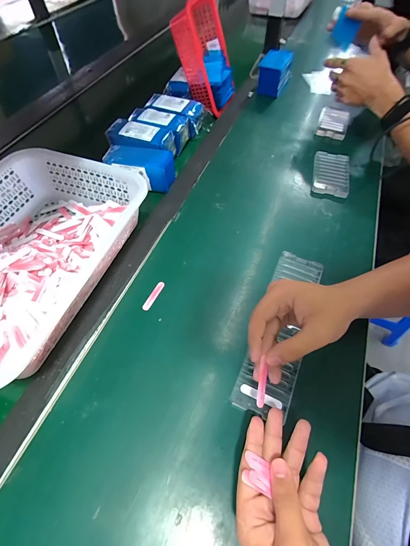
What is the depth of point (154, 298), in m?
0.408
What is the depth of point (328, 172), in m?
0.565
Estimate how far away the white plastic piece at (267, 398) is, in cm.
32.9
